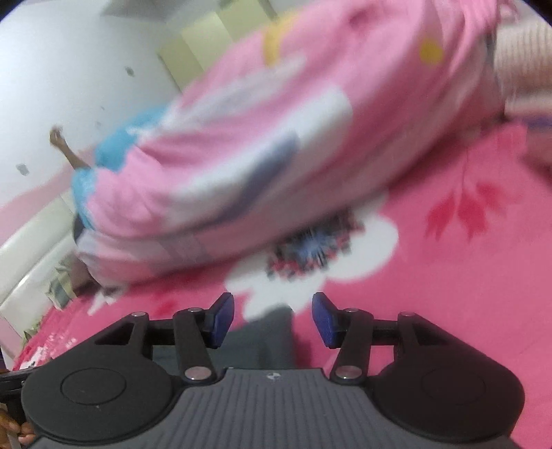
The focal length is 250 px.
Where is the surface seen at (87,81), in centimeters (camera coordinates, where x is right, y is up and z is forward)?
(-126.6, 106.1, 116.9)

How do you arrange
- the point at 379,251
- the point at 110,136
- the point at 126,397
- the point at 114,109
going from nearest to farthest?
1. the point at 126,397
2. the point at 379,251
3. the point at 110,136
4. the point at 114,109

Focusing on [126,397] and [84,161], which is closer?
[126,397]

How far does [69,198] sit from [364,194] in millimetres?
1348

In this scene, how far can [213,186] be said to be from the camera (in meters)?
0.299

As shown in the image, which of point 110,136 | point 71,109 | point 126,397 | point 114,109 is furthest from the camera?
point 114,109

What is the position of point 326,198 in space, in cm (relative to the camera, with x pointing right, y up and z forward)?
(7.2, 5.0, 33.4)

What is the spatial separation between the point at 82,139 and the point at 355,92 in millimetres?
1577

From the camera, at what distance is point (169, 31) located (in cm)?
186.0

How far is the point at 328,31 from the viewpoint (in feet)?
1.056

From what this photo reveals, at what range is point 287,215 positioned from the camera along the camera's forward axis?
34.6 centimetres

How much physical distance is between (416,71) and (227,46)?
1924mm

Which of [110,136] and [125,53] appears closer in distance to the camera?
[110,136]

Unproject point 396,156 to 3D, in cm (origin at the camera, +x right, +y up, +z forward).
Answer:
(16.8, 10.9, 31.0)

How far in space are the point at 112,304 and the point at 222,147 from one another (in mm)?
471

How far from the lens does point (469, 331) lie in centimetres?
13.5

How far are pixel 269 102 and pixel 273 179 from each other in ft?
0.453

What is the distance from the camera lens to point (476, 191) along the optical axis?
0.240m

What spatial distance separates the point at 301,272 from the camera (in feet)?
0.998

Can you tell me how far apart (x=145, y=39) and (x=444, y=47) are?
247.6cm

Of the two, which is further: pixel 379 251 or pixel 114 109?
pixel 114 109

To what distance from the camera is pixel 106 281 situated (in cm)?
55.6

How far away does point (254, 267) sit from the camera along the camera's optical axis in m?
0.370
